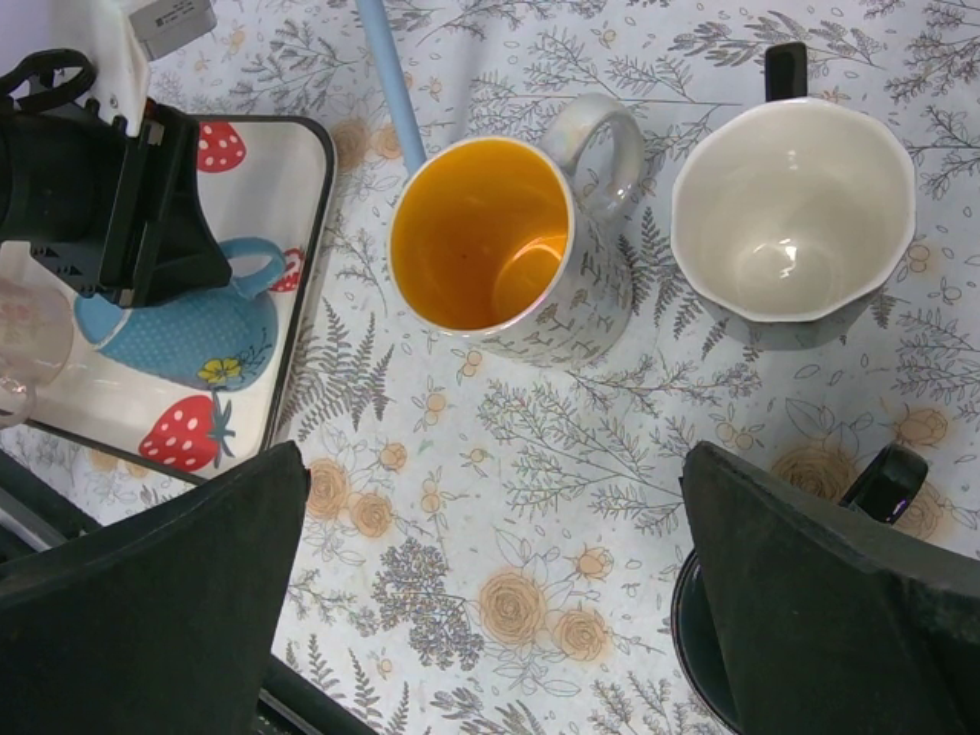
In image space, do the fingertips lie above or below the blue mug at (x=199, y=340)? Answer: below
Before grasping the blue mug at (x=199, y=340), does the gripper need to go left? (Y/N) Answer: Y
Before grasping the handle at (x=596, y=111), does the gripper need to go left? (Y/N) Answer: N
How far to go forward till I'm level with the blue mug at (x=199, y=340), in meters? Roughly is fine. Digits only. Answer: 0.20
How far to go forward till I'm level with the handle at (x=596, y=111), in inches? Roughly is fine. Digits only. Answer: 7
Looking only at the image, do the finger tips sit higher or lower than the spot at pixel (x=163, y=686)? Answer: higher
